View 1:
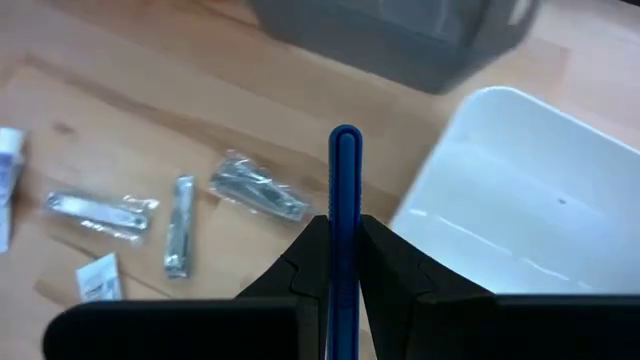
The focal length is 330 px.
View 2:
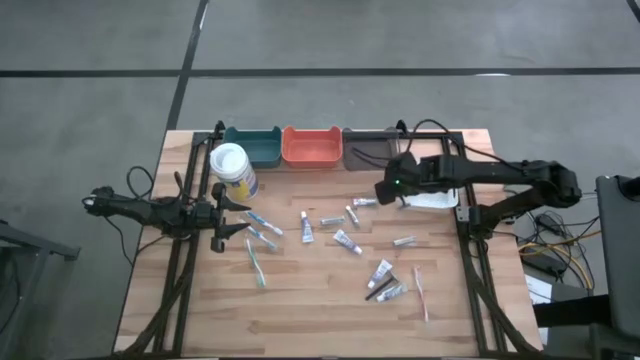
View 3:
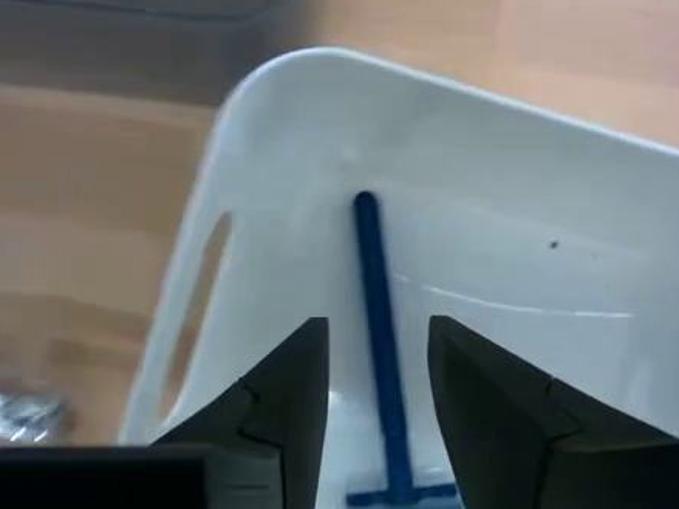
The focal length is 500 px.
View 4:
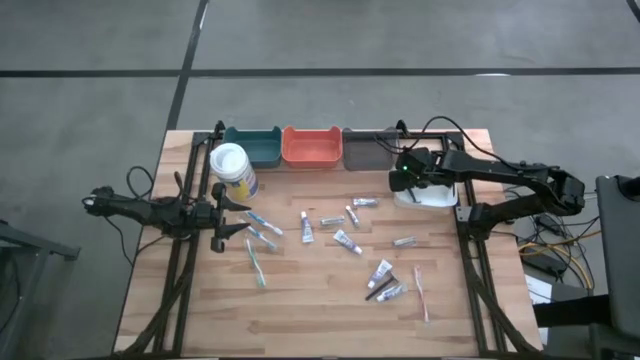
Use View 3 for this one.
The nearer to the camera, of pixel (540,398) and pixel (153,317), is pixel (540,398).
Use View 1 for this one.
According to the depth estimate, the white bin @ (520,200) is 9.6 inches from the camera.
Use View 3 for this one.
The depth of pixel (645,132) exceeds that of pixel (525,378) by 4.8 inches.
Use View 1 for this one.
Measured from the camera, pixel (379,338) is 3.2 inches away.
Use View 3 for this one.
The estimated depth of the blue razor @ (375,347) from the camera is 7.4 inches.
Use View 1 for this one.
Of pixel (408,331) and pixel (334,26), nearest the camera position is pixel (408,331).
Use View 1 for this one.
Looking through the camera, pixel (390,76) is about 10.4 inches away.
